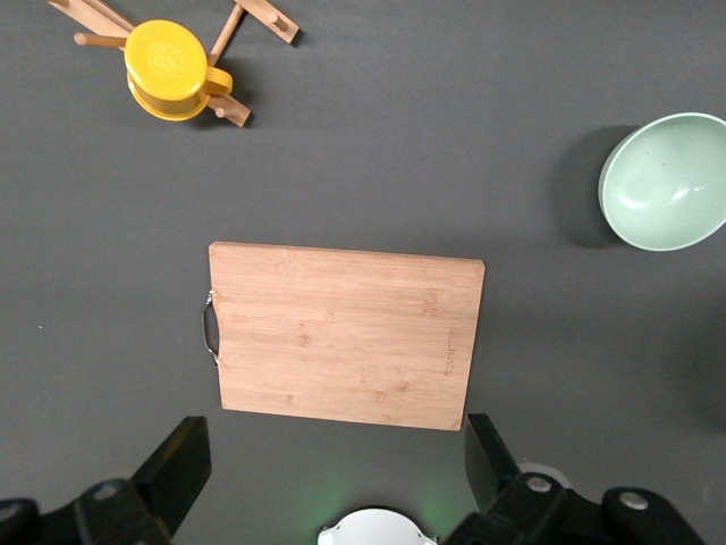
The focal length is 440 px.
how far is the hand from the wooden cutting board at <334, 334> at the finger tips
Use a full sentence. The distance separating the wooden cutting board at <334, 334> from the fingertips is 0.394 metres.
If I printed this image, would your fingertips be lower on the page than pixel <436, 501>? No.
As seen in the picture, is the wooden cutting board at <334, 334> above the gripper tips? Yes.
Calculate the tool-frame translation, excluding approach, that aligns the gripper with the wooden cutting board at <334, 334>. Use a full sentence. Move the gripper 0.031 metres to the left and 0.044 metres down.
